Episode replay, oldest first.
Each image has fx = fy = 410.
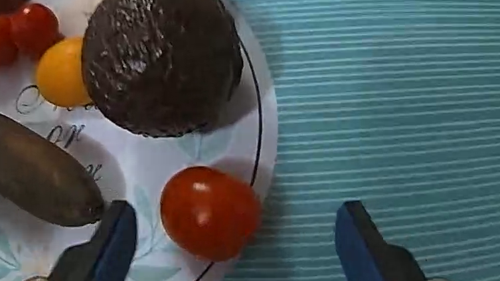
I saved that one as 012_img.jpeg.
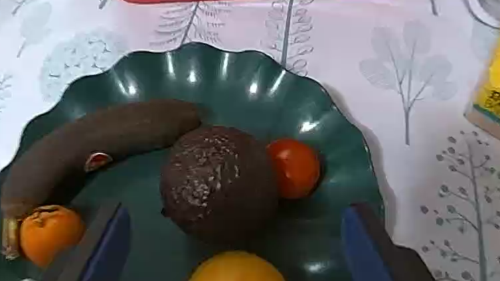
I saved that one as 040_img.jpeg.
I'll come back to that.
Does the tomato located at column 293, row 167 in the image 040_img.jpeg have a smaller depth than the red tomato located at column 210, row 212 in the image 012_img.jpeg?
nope

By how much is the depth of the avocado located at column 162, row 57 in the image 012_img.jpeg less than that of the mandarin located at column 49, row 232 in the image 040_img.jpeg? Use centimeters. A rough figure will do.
7cm

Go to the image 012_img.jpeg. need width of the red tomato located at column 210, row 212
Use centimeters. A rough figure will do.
4cm

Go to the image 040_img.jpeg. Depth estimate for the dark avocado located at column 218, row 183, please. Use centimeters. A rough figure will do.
19cm

